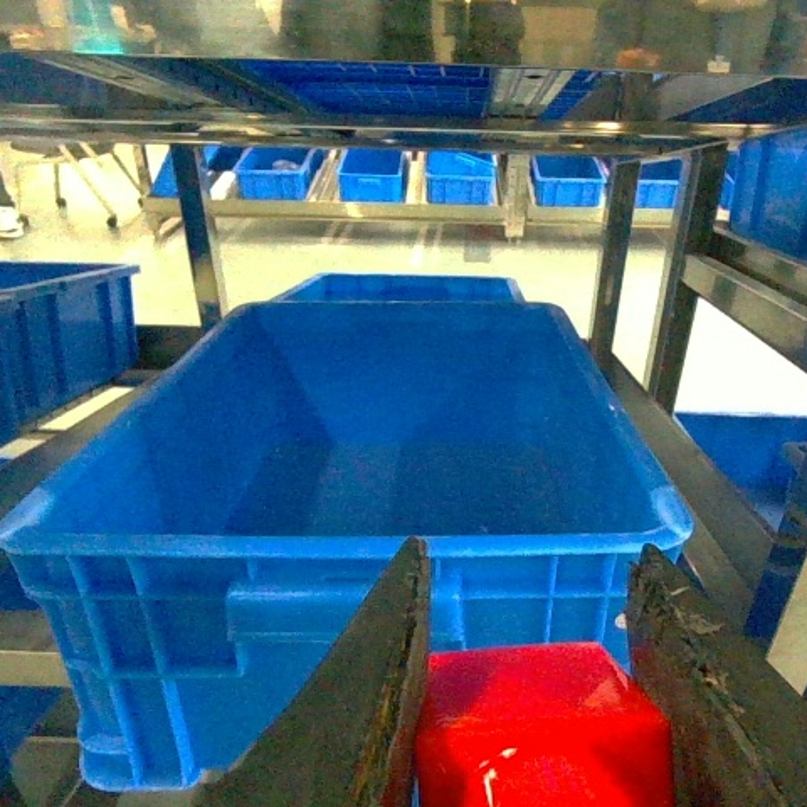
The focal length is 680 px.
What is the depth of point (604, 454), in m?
0.440
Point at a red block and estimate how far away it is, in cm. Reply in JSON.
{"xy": [542, 728], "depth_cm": 8.0}
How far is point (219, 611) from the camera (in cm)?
31.0
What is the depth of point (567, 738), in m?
0.077
